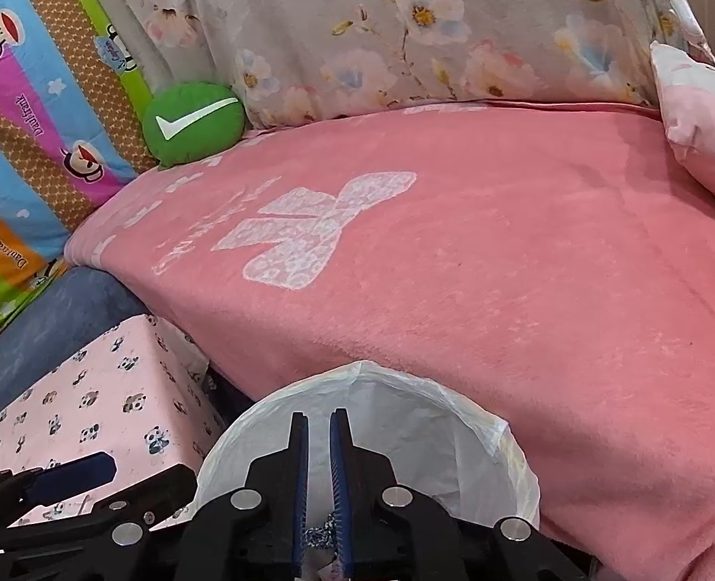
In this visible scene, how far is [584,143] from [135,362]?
0.726 meters

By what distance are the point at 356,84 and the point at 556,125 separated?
520mm

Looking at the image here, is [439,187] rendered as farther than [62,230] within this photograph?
No

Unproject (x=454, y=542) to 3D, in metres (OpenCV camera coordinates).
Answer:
(0.020, 0.048, 0.060)

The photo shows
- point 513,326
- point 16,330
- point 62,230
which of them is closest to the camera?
point 513,326

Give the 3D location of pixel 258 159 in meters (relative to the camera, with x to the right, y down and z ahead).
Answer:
(-0.221, -0.307, 0.826)

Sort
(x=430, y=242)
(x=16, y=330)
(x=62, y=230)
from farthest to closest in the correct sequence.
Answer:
(x=62, y=230) → (x=16, y=330) → (x=430, y=242)

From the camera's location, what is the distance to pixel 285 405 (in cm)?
31.3

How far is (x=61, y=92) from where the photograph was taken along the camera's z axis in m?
0.770

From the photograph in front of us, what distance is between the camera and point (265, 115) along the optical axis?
109.3 centimetres

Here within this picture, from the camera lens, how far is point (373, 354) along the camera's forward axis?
30.8cm

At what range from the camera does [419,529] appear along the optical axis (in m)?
0.064

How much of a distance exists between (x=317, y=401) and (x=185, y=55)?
4.014 ft

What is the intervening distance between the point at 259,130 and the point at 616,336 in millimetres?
1197

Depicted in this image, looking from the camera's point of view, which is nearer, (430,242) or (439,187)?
(430,242)

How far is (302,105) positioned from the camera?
1.027 meters

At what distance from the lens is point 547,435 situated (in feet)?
0.739

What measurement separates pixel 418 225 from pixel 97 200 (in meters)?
1.061

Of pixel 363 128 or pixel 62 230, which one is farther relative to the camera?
pixel 62 230

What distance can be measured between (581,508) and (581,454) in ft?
0.203

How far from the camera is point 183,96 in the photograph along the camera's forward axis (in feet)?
3.475

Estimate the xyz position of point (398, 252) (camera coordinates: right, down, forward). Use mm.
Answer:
(43, -39, 390)

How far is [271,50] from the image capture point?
0.881 meters
